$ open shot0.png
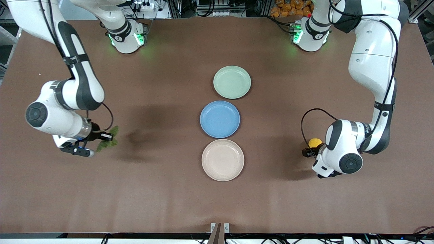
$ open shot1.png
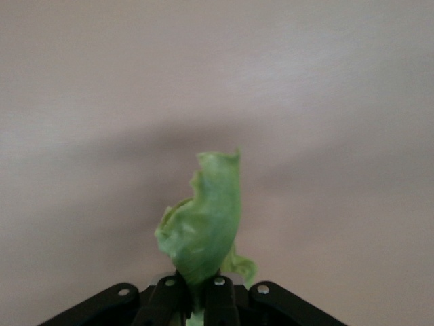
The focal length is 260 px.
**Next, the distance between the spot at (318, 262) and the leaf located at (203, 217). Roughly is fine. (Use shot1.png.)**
My estimate is 221 millimetres.

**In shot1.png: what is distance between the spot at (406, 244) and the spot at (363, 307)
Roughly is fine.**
The distance is about 87 millimetres.

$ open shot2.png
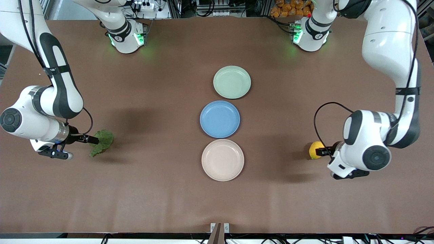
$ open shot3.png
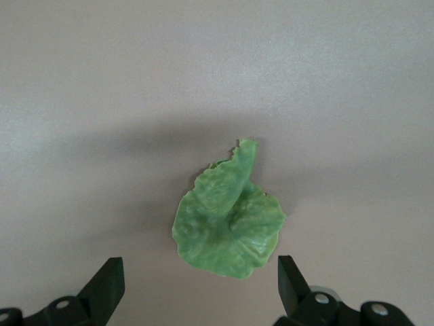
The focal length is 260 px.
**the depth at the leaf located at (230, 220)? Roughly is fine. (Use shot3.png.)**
Depth: 260 millimetres.

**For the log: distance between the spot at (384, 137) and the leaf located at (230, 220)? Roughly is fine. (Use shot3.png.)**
About 163 millimetres apart.

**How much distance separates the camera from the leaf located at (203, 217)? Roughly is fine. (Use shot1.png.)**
Roughly 120 millimetres from the viewpoint.

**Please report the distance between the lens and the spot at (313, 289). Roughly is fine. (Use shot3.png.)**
Approximately 276 millimetres.

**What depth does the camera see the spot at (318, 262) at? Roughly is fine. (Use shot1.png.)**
Maybe 287 millimetres.

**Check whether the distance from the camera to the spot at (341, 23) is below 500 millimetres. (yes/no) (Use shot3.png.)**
Yes

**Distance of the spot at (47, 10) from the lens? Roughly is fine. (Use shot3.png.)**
About 225 millimetres from the camera.

